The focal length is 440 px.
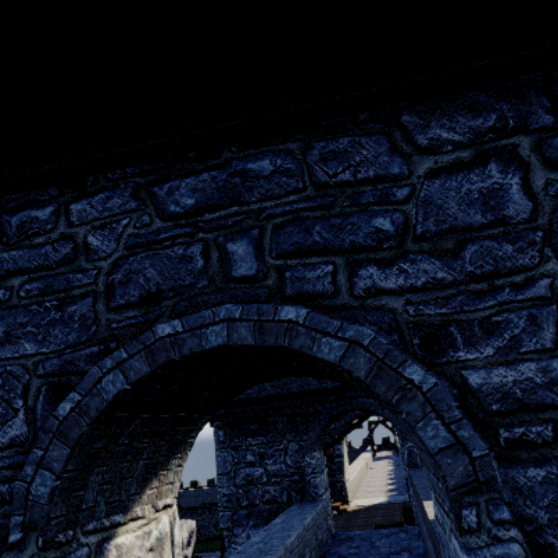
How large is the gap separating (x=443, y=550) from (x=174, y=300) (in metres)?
3.30

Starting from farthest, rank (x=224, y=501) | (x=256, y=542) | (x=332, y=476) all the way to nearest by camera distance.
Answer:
(x=332, y=476) > (x=224, y=501) > (x=256, y=542)

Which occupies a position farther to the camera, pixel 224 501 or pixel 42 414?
pixel 224 501

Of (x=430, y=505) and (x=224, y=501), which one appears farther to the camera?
(x=224, y=501)

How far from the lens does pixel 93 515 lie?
356 cm

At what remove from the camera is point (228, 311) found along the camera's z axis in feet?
10.6

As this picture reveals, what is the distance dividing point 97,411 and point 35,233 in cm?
176

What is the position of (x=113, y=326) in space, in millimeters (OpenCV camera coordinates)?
(-1300, 383, 3529)

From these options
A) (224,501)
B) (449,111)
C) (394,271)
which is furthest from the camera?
(224,501)

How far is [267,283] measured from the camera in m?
3.33

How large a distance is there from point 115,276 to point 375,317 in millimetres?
2103

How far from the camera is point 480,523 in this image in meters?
2.40

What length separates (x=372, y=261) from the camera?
3.19 meters

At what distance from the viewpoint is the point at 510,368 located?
275 centimetres

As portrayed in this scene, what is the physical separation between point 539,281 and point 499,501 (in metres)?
1.42

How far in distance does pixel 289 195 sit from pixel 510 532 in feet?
8.74

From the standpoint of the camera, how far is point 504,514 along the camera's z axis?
2395mm

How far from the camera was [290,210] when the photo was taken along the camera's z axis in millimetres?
3478

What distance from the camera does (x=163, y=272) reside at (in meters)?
3.57

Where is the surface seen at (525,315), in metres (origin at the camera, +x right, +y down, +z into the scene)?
(1.61, 0.24, 2.83)

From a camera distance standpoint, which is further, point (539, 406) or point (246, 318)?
point (246, 318)

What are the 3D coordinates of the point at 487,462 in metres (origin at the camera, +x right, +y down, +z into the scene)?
(1.24, 1.09, 2.53)

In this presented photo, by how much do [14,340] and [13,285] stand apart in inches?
19.5
